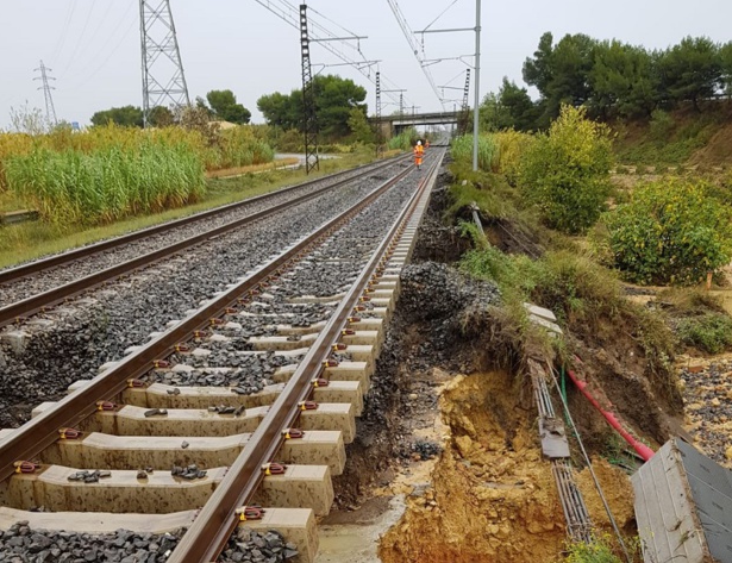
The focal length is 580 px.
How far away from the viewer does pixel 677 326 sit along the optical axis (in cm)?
952

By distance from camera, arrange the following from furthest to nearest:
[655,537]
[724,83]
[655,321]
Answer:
1. [724,83]
2. [655,321]
3. [655,537]

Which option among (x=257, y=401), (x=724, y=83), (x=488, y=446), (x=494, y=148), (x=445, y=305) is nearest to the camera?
(x=257, y=401)

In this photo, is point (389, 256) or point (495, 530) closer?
point (495, 530)

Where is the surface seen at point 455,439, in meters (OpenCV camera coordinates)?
(0.67, 1.19, 4.33)

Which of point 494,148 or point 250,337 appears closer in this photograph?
point 250,337

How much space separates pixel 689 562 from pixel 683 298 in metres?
9.52

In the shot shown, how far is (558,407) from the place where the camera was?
494cm

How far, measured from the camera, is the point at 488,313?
5325mm

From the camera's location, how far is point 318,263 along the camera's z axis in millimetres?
8242

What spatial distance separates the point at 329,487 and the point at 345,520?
0.50 metres

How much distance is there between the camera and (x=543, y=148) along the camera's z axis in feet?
59.6

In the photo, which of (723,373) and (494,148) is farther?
(494,148)

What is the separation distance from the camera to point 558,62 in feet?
211

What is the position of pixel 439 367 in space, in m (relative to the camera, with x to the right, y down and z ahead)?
(0.67, 0.78, 5.21)

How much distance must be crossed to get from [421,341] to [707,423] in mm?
3430

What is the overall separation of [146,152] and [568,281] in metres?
12.5

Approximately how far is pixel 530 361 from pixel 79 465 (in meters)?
3.37

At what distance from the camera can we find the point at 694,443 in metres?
5.89

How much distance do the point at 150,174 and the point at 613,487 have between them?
1411 cm

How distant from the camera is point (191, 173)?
17.4 metres

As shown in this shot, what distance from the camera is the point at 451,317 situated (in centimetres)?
579

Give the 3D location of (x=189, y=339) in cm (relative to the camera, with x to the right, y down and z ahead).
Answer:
(-155, 51, 506)
